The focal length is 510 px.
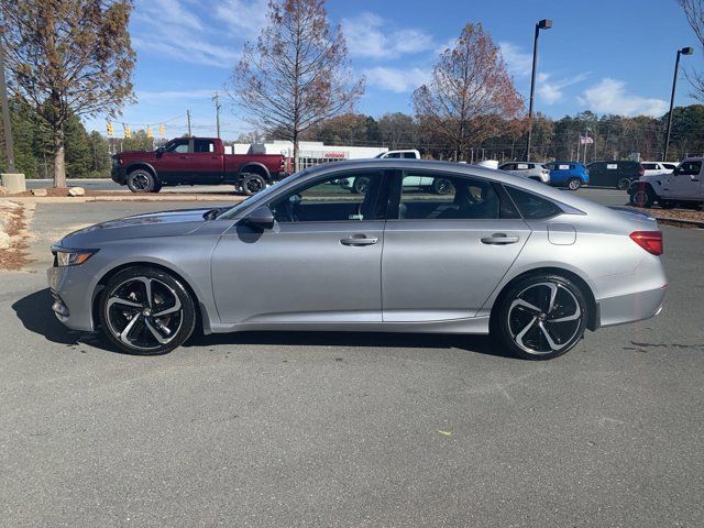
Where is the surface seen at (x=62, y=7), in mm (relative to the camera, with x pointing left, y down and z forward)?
(10376, -9195, 18391)

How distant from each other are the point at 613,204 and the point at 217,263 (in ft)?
66.4

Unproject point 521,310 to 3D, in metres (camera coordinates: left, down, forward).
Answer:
(-1.36, 0.38, 4.12)

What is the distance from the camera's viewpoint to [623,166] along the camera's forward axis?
34344 millimetres

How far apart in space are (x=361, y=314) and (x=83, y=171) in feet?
249

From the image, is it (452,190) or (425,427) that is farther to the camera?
(452,190)

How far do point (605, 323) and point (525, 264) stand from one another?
87cm

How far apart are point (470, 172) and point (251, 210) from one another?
1817 millimetres

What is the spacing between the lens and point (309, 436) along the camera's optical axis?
9.93 ft

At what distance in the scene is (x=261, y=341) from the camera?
4480 millimetres

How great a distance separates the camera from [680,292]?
650 cm

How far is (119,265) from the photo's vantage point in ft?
13.1

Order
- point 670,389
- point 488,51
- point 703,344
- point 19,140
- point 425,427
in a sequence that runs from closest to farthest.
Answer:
point 425,427
point 670,389
point 703,344
point 488,51
point 19,140

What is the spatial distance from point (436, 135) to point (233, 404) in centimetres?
2385

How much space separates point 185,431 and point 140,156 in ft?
58.5

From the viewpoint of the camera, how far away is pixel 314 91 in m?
21.2

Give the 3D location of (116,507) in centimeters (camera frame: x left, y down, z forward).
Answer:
(110, 114, 240)

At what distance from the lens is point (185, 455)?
2807 mm

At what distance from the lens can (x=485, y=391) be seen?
3.64 meters

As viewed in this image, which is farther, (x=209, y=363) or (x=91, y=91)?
(x=91, y=91)

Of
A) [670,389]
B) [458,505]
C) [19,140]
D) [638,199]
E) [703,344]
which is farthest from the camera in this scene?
[19,140]

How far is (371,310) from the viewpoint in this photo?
13.3 ft

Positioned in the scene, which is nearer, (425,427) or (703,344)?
(425,427)
